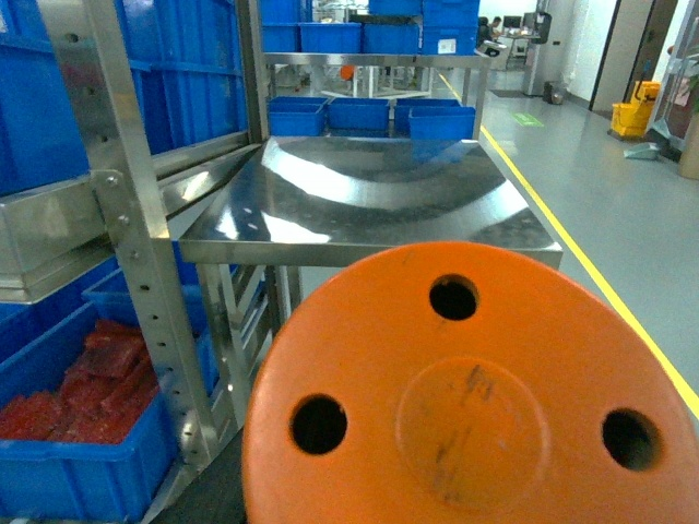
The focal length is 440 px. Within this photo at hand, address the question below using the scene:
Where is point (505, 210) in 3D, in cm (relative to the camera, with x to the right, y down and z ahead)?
(25.0, -10.6, 74.6)

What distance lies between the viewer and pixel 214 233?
0.65m

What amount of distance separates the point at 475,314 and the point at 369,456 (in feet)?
0.10

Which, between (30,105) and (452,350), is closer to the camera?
(452,350)

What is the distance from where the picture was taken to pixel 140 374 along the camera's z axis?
0.94 metres

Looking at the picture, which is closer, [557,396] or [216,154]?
[557,396]

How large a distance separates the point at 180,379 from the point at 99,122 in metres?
0.39

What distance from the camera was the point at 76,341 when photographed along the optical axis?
3.331ft

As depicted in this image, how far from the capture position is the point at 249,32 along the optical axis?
0.99 metres

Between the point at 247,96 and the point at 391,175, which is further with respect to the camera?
the point at 247,96

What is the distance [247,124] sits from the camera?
1.12 meters

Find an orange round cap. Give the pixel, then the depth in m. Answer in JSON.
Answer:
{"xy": [471, 392], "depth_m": 0.074}

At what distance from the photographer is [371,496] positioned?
67mm

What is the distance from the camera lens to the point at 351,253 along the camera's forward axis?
631mm

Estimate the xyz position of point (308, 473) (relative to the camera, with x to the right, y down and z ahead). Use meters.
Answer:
(-0.008, 0.032, 0.069)

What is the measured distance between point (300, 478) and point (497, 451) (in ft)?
0.10

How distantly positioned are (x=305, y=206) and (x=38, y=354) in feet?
2.14

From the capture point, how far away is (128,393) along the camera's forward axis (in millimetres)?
890
